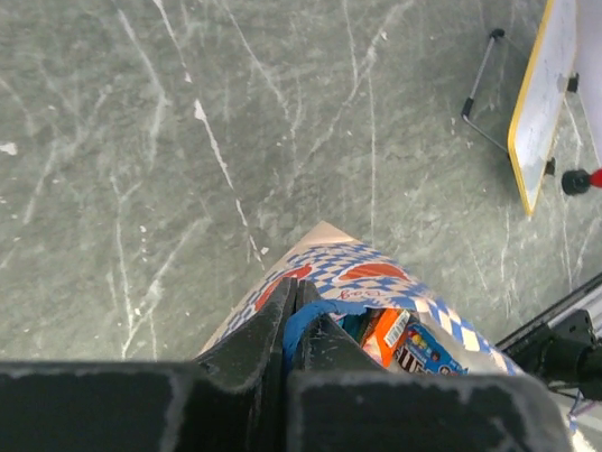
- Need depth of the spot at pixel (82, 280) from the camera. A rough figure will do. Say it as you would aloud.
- Seventeen inches
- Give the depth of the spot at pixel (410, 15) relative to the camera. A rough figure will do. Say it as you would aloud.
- Twenty-three inches
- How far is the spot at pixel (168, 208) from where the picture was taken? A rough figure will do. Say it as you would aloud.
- Eighteen inches
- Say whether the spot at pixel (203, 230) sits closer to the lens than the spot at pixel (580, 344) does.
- Yes
